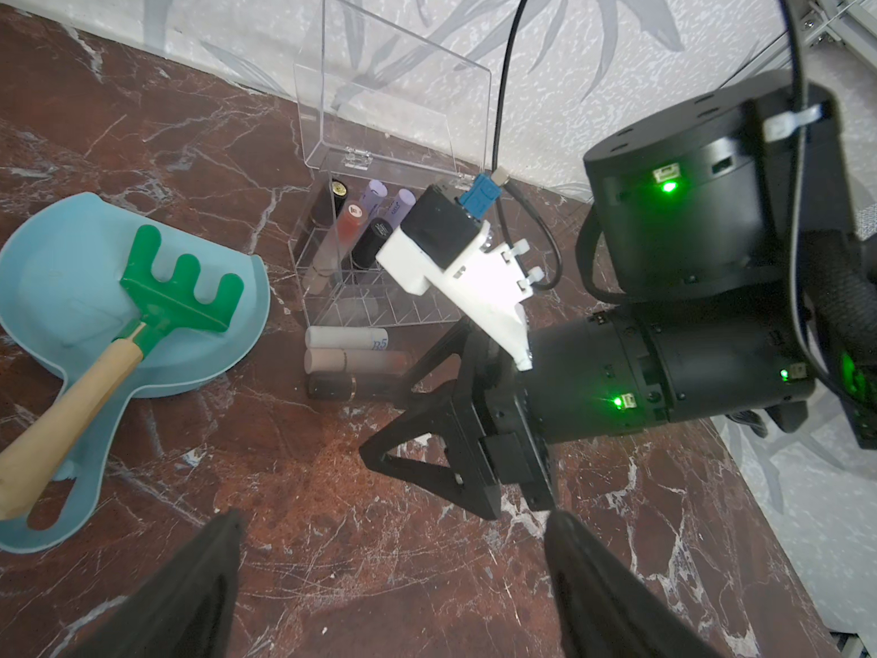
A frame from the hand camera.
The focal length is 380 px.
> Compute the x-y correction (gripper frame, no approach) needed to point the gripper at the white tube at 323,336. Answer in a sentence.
Go 5.3 cm left and 5.9 cm down.
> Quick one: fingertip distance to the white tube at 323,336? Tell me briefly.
Something like 21.3 cm.
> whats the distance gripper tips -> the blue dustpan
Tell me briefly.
Something like 24.7 cm.
